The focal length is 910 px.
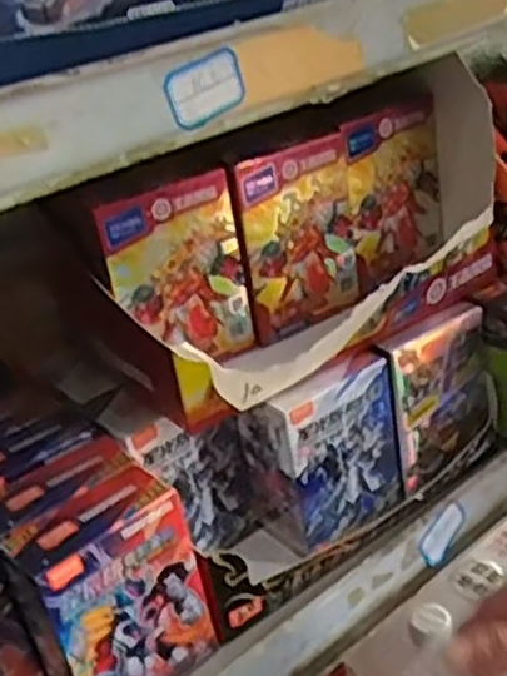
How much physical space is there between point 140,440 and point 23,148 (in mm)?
173

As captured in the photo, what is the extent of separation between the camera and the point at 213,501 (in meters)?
0.522

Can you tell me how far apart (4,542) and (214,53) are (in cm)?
23.2

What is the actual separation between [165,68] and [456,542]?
326 millimetres

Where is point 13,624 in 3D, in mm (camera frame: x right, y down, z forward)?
(-111, 134, 434)

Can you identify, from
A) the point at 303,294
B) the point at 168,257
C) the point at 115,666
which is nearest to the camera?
the point at 115,666

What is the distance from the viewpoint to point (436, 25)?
48.6cm

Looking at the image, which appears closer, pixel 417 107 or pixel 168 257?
pixel 168 257

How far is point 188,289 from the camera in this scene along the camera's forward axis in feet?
1.581

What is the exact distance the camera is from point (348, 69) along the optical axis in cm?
45.3

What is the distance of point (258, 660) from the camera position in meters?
0.464

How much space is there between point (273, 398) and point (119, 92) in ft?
0.560

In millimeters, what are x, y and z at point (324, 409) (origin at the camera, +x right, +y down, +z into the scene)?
(38, 38, 480)

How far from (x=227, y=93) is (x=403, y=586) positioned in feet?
0.955

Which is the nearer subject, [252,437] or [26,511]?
[26,511]

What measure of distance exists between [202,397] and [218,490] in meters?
0.095

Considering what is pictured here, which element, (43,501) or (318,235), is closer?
(43,501)

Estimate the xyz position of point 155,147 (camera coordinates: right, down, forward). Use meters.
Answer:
(-0.040, -0.079, 0.387)

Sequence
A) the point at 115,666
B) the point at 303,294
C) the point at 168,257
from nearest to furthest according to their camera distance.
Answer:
the point at 115,666 → the point at 168,257 → the point at 303,294

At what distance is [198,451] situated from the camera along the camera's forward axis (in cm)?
50.2

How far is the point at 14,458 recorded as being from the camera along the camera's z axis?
470mm

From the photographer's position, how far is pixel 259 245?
1.615 ft

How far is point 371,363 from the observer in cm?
49.4
